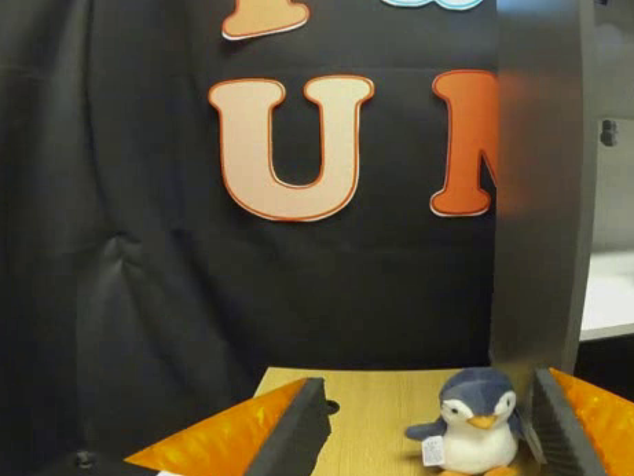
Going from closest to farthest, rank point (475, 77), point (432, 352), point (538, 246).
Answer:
point (538, 246) → point (475, 77) → point (432, 352)

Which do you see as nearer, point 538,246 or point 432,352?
point 538,246

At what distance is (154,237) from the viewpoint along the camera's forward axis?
92.1 cm

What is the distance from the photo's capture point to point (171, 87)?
2.825 ft

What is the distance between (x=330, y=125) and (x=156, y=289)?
1.816ft

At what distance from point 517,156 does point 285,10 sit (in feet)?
1.918

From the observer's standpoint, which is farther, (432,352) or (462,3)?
(432,352)

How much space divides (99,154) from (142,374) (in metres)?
0.539

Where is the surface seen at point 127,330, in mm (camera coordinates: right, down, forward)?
(-424, 237, 890)

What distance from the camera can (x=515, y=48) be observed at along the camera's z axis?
50.4 centimetres

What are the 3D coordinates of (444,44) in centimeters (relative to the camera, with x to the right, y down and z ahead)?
(23.3, -42.1, 74.2)

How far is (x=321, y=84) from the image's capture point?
2.599ft

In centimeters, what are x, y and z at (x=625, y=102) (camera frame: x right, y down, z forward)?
(48.8, -24.1, 54.7)

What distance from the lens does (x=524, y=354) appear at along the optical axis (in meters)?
0.510

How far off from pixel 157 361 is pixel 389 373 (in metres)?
0.524

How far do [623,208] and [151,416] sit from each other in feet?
3.549

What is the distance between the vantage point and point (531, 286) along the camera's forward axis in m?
0.488

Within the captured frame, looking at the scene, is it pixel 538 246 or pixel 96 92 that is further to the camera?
pixel 96 92

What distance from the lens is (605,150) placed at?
0.570 m

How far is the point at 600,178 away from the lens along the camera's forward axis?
0.582 metres

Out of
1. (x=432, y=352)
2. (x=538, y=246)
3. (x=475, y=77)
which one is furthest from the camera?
(x=432, y=352)

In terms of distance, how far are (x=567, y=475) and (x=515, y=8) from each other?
61.0cm

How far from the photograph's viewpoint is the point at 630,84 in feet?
1.764
